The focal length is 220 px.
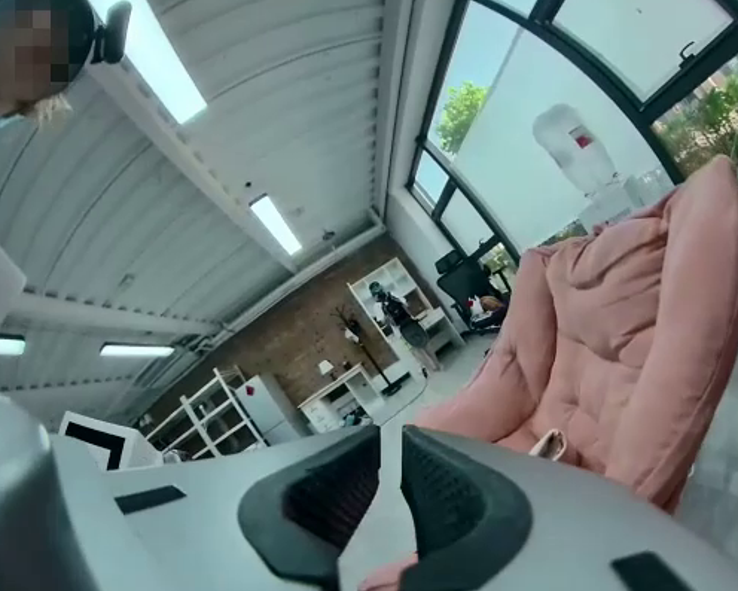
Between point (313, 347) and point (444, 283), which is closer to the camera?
point (444, 283)

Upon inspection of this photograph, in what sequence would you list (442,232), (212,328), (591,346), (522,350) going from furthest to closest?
(212,328), (442,232), (522,350), (591,346)

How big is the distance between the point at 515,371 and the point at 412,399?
116.88 inches

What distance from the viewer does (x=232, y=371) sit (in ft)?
15.084

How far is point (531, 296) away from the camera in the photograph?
621mm

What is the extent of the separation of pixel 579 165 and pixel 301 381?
5245mm

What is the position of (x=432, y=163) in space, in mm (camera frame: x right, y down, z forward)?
(933, -2050, 3187)

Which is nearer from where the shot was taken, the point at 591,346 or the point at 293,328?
the point at 591,346

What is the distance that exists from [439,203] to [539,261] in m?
3.220

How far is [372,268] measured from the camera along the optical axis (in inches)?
198.14

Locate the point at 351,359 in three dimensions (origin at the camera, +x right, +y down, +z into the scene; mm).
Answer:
(-368, 1335, 4637)

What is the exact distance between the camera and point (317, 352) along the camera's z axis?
4.702 metres

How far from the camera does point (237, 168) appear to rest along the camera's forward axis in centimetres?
224.9

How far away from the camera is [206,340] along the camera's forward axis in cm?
440.5

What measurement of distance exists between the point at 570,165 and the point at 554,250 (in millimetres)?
1002

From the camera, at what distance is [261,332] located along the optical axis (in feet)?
15.818

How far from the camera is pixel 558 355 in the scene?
0.527 meters

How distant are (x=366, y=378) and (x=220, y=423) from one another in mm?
3361

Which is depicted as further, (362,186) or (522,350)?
(362,186)

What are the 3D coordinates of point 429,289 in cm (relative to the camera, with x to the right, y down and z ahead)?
(132.0, -14.0, 488.9)

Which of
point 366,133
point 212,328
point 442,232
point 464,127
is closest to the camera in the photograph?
point 464,127

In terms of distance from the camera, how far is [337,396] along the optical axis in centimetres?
433.7

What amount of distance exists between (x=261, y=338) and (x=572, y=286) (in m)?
5.326
